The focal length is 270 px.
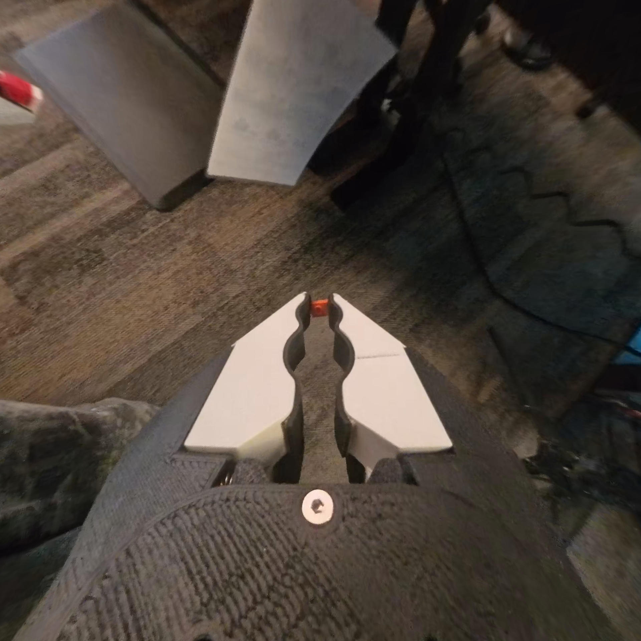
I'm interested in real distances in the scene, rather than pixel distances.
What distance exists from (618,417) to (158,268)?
5.027ft

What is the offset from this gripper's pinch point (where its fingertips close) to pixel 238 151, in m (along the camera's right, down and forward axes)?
(-0.211, -0.422, 0.540)

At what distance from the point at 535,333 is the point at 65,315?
4.831 ft

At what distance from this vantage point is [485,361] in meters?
0.870

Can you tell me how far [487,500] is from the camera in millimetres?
54

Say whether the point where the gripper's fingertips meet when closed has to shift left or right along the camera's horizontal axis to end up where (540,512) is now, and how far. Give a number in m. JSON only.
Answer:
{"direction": "right", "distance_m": 0.043}

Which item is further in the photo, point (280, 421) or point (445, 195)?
point (445, 195)

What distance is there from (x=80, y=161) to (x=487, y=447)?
1291mm

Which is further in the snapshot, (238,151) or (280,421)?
(238,151)

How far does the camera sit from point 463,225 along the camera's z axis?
961mm

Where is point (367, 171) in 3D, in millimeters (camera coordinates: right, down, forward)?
(164, -520, 936)

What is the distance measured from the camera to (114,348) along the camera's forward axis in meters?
0.781

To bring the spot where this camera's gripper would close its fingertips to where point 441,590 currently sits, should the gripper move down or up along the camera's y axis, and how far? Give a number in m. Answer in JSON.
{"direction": "down", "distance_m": 0.054}

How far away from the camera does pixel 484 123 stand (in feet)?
3.474

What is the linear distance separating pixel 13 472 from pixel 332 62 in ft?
2.527

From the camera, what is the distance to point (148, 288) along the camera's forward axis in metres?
0.823

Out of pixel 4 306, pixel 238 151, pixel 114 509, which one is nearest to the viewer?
pixel 114 509

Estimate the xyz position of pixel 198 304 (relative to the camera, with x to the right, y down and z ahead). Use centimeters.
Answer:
(-37.6, -5.0, 82.8)

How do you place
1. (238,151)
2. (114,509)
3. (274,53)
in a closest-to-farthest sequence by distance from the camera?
(114,509) → (274,53) → (238,151)

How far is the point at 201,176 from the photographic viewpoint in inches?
35.45

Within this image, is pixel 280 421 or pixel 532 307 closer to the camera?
pixel 280 421

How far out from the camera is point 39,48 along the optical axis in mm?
938

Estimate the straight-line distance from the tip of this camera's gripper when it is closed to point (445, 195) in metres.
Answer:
1.040

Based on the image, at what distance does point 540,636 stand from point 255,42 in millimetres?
736

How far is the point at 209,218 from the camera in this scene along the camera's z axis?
34.85 inches

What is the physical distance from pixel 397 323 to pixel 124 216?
942mm

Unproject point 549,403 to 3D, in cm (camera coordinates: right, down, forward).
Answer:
(73.2, 26.5, 85.9)
